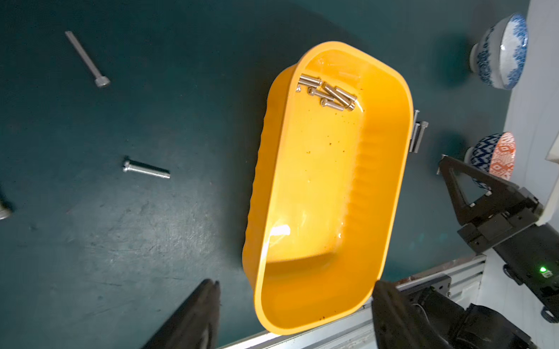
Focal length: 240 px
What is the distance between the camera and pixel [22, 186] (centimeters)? 16.8 cm
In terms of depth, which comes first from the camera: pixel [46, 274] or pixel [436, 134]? Pixel [46, 274]
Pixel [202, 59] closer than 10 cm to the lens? No
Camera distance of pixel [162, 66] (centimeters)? 18.7 cm
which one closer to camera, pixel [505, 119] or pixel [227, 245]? Pixel [227, 245]
